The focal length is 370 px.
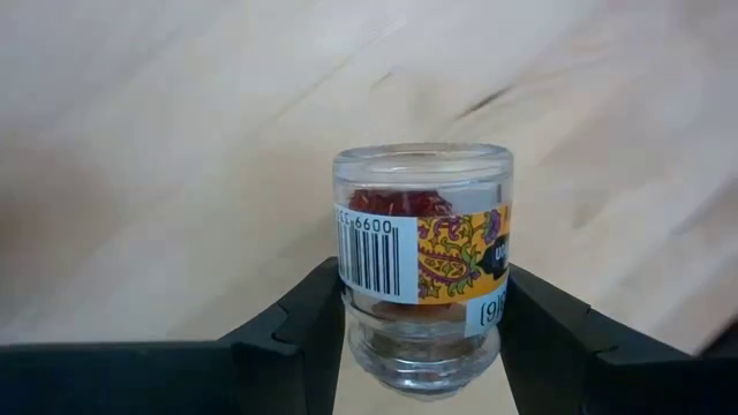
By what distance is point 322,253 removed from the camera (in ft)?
0.580

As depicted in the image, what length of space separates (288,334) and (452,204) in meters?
0.038

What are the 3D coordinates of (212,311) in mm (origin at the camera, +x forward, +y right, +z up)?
(168, -72, -45)

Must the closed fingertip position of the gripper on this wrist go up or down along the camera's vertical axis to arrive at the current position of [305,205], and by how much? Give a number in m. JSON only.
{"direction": "up", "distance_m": 0.022}

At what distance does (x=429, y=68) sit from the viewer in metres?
0.175

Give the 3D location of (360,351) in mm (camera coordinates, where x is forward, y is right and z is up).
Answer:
(83, -3, -31)

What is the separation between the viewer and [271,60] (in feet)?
0.516

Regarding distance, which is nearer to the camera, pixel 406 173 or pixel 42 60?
pixel 406 173

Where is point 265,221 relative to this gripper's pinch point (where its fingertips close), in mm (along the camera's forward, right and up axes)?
(58, -58, 14)

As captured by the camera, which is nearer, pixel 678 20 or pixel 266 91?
pixel 266 91

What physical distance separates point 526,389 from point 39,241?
180mm

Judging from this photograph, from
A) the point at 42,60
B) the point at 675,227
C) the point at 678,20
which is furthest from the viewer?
the point at 675,227

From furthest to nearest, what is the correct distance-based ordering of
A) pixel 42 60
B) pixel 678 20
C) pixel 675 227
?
1. pixel 675 227
2. pixel 678 20
3. pixel 42 60

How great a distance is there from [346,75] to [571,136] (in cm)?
12.6

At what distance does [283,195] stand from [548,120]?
14.2 cm

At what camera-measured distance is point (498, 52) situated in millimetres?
183

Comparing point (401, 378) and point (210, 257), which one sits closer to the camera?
point (401, 378)

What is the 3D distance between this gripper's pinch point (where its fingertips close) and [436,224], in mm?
41

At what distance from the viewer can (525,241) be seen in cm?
20.5

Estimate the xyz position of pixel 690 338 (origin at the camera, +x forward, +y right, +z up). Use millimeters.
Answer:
(254, 219, -87)

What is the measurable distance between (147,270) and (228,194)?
47 mm

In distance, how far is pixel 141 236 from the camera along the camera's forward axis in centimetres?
15.6

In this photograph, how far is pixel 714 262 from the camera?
0.814 ft

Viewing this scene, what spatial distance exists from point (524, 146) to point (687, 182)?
0.403 feet

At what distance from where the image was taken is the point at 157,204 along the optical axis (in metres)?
0.155

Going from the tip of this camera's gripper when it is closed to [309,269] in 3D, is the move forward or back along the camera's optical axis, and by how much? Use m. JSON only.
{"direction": "forward", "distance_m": 0.067}

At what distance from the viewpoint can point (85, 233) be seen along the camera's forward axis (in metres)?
0.150
